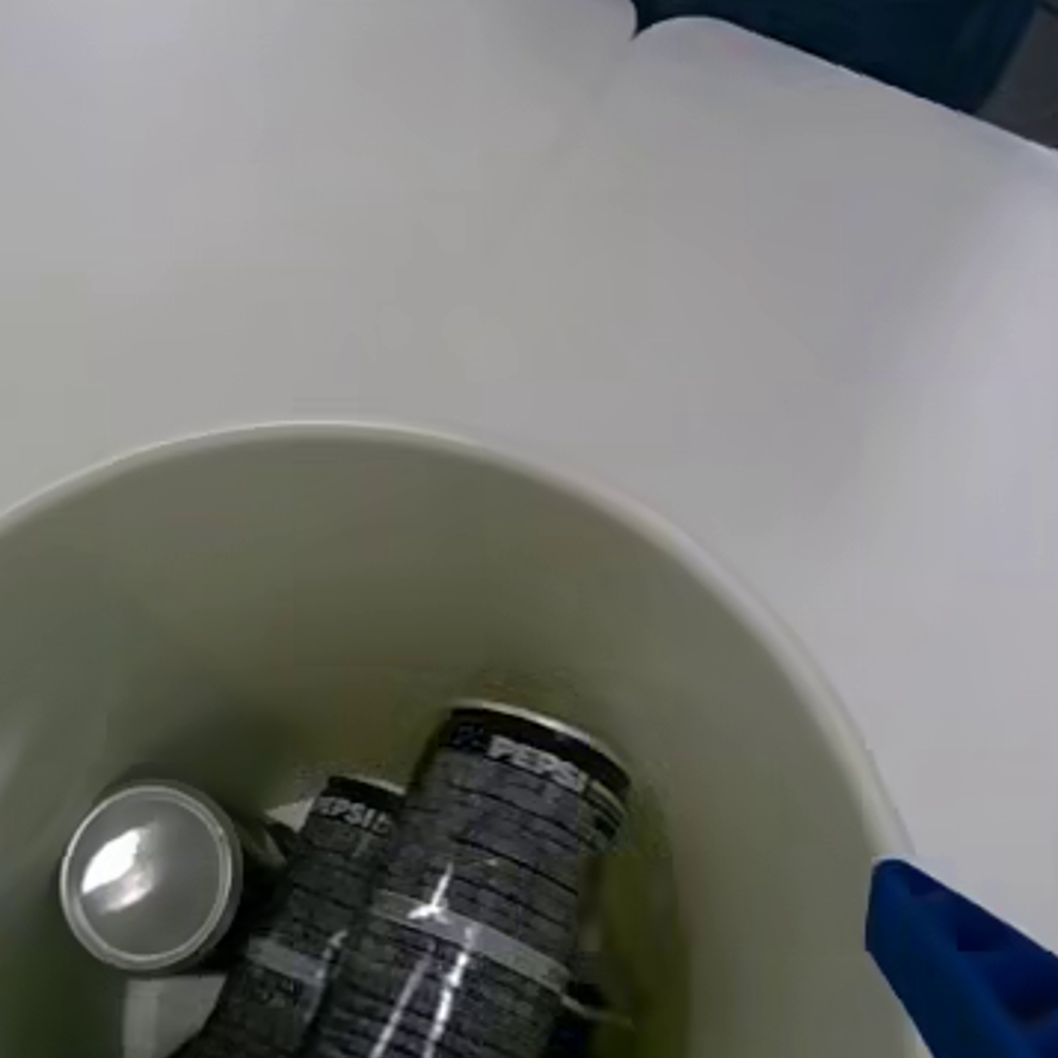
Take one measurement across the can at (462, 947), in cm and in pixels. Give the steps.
Physical size ≈ 4.9 cm
Edges: (368, 910), (564, 987)
Size in the image = sqrt((564 - 368)^2 + (987 - 910)^2) = 211 px
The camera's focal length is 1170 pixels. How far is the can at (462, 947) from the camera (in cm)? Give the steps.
Depth = focal length * physical size / size in the image = 1170 * 4.9 / 211 = 27.2 cm
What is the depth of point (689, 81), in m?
0.58
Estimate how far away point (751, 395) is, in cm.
50.7
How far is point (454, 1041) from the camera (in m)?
0.26
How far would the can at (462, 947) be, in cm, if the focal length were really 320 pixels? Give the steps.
Depth = focal length * physical size / size in the image = 320 * 4.9 / 211 = 7.4 cm
